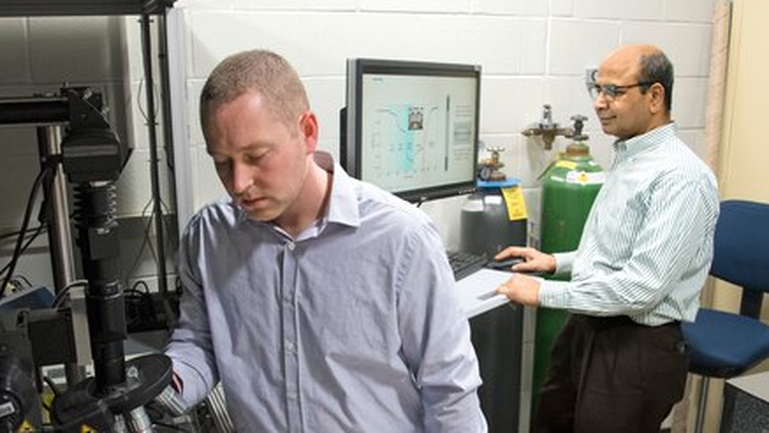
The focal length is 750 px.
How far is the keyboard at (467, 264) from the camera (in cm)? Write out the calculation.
Edges: (448, 261), (488, 261)
Physical size: about 11.4 cm
Size in the image = 488 - 448 = 40 px
Depth = focal length * physical size / size in the image = 750 * 11.4 / 40 = 213.8 cm
